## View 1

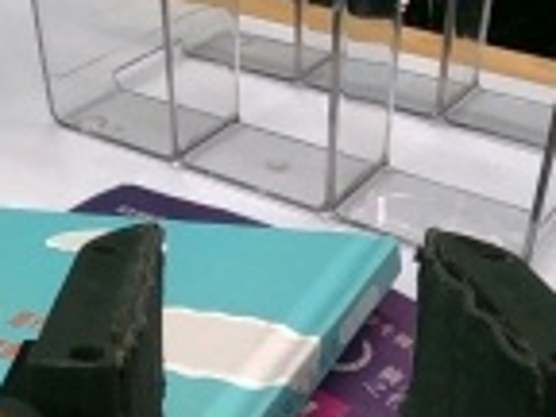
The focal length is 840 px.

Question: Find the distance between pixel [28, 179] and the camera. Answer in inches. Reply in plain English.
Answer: 14.4 in from the camera.

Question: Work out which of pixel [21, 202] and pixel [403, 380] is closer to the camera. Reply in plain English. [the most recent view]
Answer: Pixel [403, 380] is closest.

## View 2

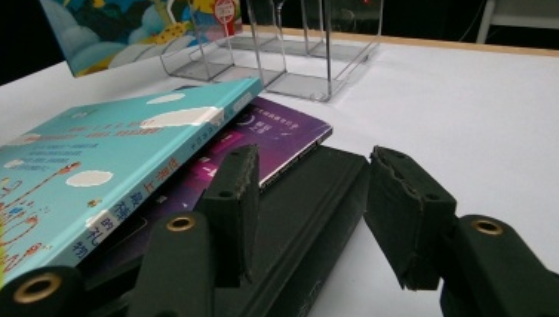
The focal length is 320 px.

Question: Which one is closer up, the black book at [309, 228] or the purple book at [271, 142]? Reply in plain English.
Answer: The black book.

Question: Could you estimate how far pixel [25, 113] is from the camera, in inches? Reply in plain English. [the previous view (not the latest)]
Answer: Somewhere near 16.4 in.

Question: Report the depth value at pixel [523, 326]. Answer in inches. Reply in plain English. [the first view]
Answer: 3.3 in, roughly.

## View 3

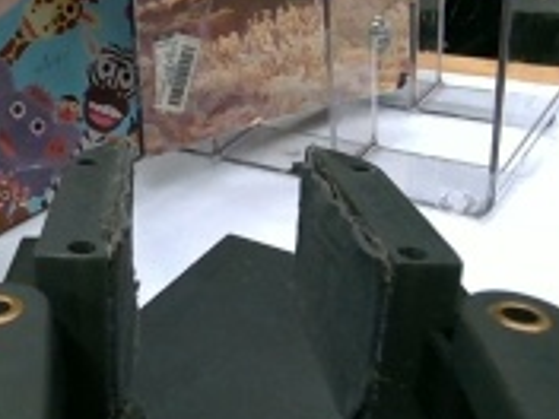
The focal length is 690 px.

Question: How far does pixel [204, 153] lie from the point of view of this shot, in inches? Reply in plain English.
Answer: It's 16.5 in away.

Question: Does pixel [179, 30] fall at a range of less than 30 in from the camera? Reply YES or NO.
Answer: YES

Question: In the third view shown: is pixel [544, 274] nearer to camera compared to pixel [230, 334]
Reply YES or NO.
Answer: NO

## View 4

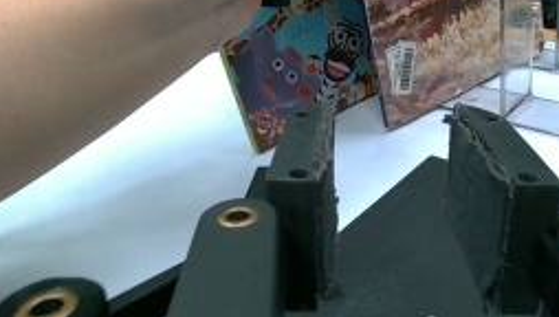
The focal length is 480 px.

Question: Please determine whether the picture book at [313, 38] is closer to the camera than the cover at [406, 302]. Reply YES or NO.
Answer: NO

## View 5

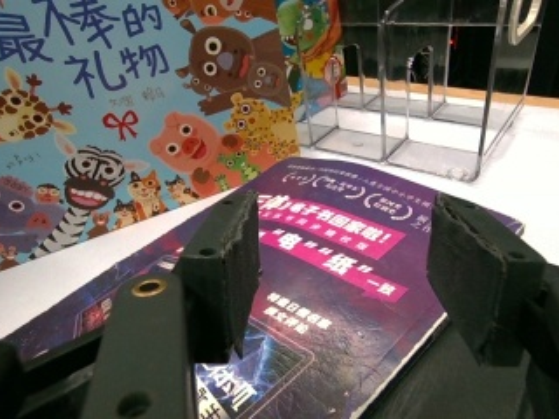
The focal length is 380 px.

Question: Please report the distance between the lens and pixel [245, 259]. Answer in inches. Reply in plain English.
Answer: Maybe 3.5 in.

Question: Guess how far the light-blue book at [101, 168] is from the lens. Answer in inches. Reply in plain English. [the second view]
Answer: I'd estimate 7.1 in.

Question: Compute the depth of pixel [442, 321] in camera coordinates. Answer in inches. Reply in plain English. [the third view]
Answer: It's roughly 3.1 in from the lens.

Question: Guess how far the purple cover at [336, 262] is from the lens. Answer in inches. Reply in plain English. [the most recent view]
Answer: 7.0 in.

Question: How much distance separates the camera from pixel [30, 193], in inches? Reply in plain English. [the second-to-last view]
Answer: Estimated at 16.1 in.

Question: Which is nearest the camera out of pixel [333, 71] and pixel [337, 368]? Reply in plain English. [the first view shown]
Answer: That would be pixel [337, 368].

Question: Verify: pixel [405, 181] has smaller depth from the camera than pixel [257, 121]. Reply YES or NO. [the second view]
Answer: YES

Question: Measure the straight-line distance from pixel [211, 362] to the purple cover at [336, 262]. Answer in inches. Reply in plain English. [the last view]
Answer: The distance is about 4.2 in.

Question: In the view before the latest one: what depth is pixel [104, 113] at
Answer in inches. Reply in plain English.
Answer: Around 9.3 in.

